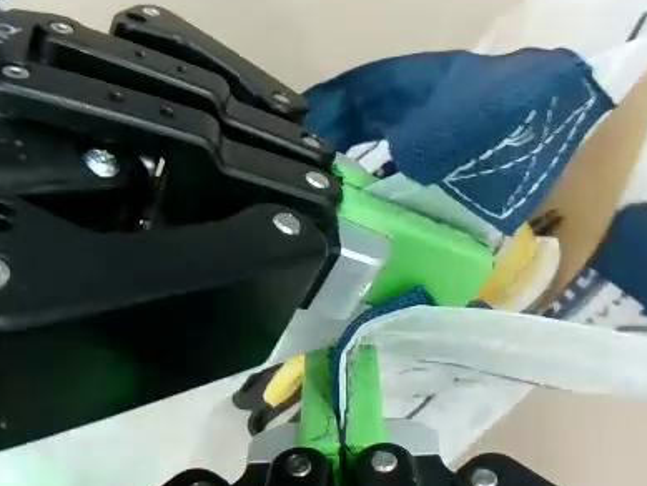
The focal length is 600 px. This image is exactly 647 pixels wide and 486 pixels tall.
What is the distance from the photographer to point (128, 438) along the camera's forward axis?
436 mm

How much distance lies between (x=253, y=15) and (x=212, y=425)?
0.297 m

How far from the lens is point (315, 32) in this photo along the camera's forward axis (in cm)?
40.0

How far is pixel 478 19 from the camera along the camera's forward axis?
1.239 feet

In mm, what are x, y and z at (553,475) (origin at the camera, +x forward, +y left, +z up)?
(372, -159, -158)

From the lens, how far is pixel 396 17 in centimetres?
38.9

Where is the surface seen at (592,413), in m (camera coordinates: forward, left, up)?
(0.366, -0.182, -0.113)

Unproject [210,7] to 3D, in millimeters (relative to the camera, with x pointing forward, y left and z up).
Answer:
(416, 82, 174)

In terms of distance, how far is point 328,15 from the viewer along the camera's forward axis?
0.398 metres

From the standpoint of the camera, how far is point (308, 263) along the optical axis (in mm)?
112

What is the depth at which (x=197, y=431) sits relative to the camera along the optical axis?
16.51 inches

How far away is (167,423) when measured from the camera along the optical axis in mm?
426

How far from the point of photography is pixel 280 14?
0.405m
